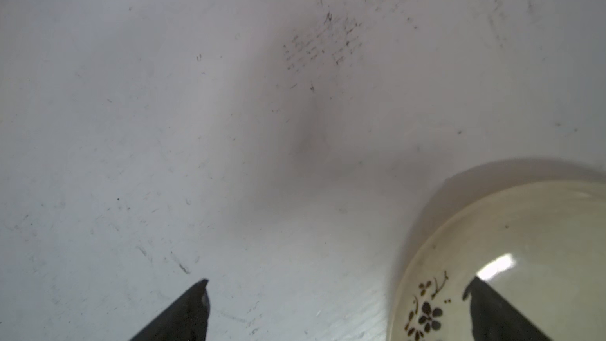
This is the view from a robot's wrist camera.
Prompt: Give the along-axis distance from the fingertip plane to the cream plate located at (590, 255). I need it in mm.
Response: 24 millimetres

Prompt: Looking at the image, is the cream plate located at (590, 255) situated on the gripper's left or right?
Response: right

